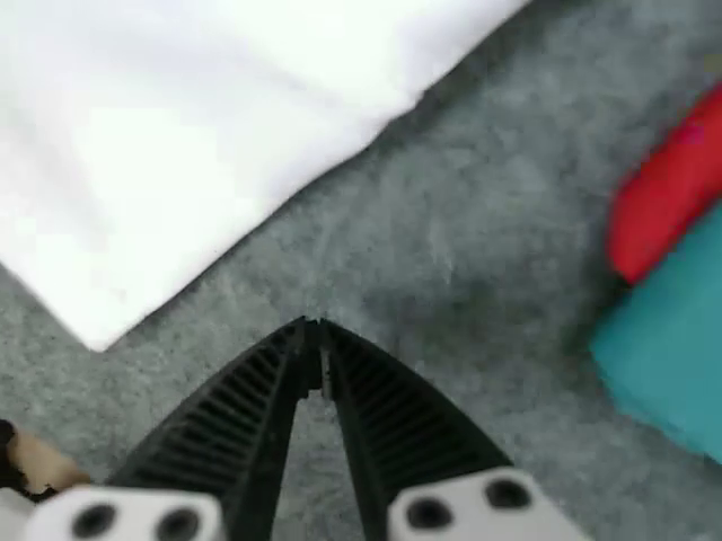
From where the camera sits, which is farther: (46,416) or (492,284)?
(46,416)

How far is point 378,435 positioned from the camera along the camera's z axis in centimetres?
9.2

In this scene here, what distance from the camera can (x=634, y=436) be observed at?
153 mm

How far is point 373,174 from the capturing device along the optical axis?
119mm

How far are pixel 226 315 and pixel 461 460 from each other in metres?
0.08

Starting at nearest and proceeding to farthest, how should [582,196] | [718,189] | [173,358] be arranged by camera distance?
[718,189] < [582,196] < [173,358]

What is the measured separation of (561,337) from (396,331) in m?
0.04

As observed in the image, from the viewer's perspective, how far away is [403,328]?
0.458 feet

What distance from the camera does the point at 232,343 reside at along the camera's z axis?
0.15m

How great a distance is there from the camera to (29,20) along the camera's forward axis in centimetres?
10.8

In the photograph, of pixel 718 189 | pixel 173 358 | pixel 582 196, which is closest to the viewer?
pixel 718 189

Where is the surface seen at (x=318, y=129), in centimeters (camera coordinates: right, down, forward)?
(-0.8, -3.0, 11.4)

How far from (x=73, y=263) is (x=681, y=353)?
14.3 centimetres

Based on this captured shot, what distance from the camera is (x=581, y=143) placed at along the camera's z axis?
4.40 inches

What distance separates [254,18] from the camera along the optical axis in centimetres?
10.4

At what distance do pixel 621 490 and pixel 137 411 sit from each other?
0.16 m

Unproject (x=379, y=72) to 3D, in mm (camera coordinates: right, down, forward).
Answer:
(5, -39, 106)

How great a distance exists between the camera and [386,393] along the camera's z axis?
0.336 feet

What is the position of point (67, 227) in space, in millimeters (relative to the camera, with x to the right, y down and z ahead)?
(-74, -9, 133)

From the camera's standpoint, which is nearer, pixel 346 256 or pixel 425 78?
pixel 425 78

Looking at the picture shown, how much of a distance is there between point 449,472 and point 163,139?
9.4cm
